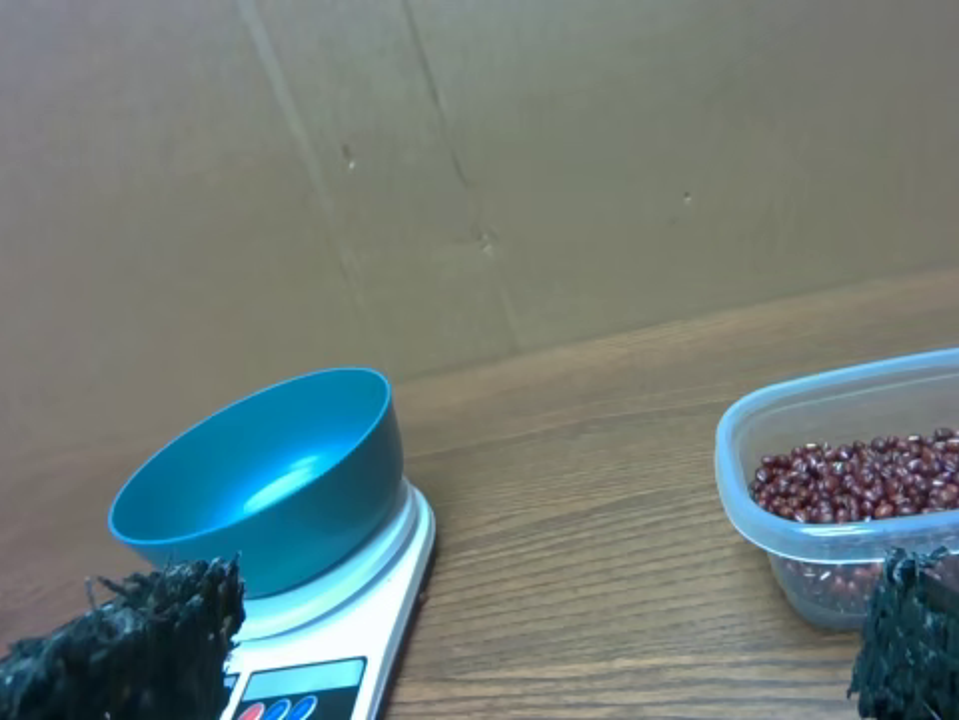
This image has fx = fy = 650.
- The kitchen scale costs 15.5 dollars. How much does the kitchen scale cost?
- The kitchen scale costs 15.5 dollars.
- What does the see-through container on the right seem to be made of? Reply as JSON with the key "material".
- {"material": "plastic"}
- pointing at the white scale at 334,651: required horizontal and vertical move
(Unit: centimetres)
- Left 11.4 centimeters, down 20.0 centimeters
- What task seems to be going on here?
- Weighing out red beans
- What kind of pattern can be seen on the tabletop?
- The tabletop has a streaky brown wood-grain pattern.
